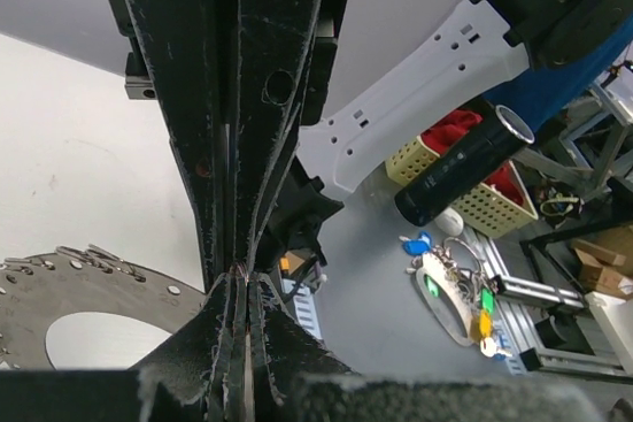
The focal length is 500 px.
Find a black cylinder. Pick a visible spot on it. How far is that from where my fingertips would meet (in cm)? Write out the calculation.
Where the fingertips would meet: at (248, 285), depth ≈ 14.9 cm
Black cylinder: at (502, 135), depth ≈ 66.8 cm
Forward = object depth - fingertip depth = 66.8 - 14.9 = 51.9 cm
Right of the fingertips ≈ 33.7 cm
Down from the fingertips ≈ -13.7 cm
Straight-line distance = sqrt(forward^2 + right^2 + down^2) = sqrt(51.9^2 + 33.7^2 + (-13.7)^2) = 63.4 cm
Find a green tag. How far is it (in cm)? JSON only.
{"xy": [485, 292], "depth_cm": 76.8}
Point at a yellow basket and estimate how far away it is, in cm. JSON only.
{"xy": [492, 213], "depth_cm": 85.6}
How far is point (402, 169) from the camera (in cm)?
81.3
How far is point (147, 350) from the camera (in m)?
0.436
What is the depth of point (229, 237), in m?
0.159
